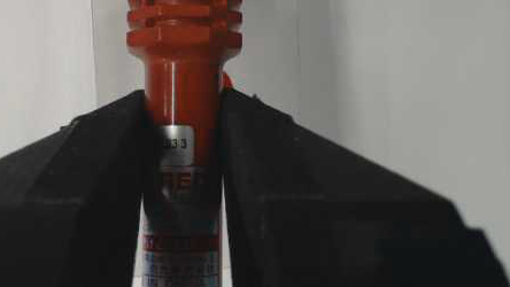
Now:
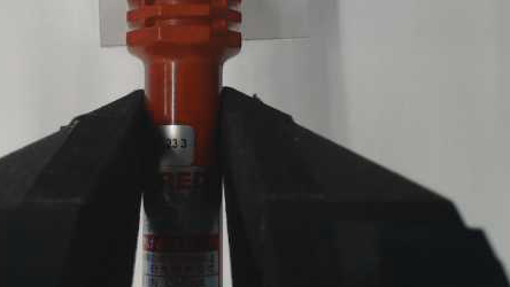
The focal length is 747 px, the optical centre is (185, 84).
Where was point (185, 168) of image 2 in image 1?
moved
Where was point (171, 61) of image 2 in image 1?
moved
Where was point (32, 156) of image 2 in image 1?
on the gripper
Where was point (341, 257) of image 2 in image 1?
on the gripper
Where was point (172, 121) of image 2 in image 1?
moved
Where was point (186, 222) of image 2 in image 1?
moved
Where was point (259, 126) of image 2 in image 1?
on the gripper
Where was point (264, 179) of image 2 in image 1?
on the gripper
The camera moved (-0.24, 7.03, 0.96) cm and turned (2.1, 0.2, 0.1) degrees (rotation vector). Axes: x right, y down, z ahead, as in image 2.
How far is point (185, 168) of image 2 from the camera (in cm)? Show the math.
In image 1: it moved, so can't triangulate
Depth ≈ 14.6 cm
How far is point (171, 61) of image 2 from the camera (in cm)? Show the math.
In image 1: it moved, so can't triangulate
Depth ≈ 14.9 cm
